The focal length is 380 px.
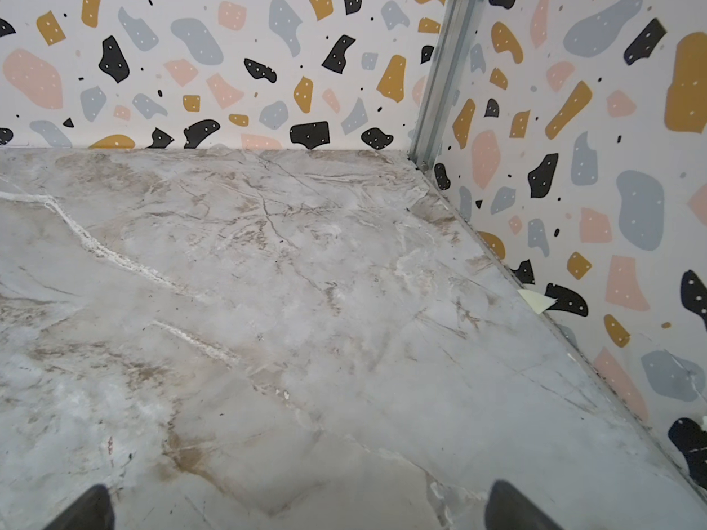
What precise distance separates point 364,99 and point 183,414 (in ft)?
1.480

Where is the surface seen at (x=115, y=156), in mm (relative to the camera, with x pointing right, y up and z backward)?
(-274, 117, -407)

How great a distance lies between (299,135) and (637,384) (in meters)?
0.443

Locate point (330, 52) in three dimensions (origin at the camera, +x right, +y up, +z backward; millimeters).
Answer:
(-33, 245, -484)

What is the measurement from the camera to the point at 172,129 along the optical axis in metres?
0.474

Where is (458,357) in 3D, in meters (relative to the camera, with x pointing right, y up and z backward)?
(0.071, -0.061, -0.275)

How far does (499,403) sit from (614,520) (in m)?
0.072

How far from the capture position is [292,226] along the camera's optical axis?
363mm

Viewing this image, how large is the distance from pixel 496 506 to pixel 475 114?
48.0 centimetres

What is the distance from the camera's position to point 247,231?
34.4 centimetres

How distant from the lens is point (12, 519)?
0.146 metres

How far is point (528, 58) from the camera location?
1.400 ft

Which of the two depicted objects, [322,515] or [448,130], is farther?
[448,130]

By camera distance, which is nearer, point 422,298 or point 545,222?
point 422,298

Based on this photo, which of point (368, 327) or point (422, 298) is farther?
point (422, 298)

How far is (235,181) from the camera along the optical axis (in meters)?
0.410

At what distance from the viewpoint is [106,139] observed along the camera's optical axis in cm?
45.4

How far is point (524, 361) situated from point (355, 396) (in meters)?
0.129

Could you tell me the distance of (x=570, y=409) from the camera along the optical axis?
0.854 feet

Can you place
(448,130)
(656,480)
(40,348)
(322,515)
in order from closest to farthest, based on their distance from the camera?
(322,515)
(40,348)
(656,480)
(448,130)

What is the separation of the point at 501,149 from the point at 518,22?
0.117 m

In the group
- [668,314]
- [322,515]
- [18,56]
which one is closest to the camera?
[322,515]

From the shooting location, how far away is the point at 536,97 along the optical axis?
1.375 ft
